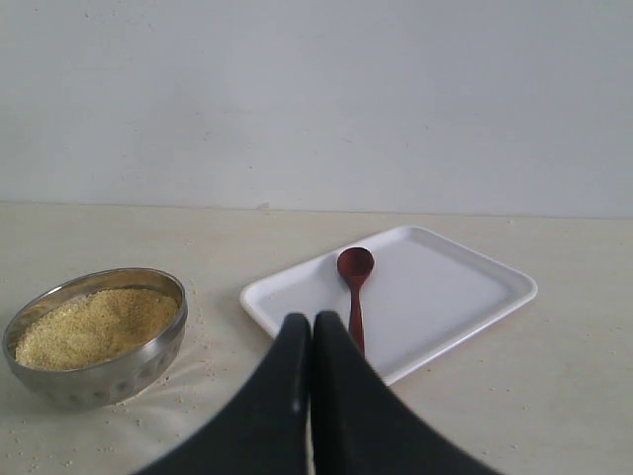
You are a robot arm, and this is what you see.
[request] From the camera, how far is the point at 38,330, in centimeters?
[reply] Estimated at 41 centimeters.
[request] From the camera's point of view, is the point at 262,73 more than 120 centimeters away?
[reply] No.
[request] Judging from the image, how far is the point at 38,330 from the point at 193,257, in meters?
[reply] About 0.22 meters apart.
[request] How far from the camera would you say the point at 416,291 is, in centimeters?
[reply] The camera is 51 centimeters from the point at 416,291.
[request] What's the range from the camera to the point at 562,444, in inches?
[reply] Depth: 13 inches.
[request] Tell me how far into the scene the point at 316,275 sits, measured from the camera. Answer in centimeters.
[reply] Roughly 55 centimeters.
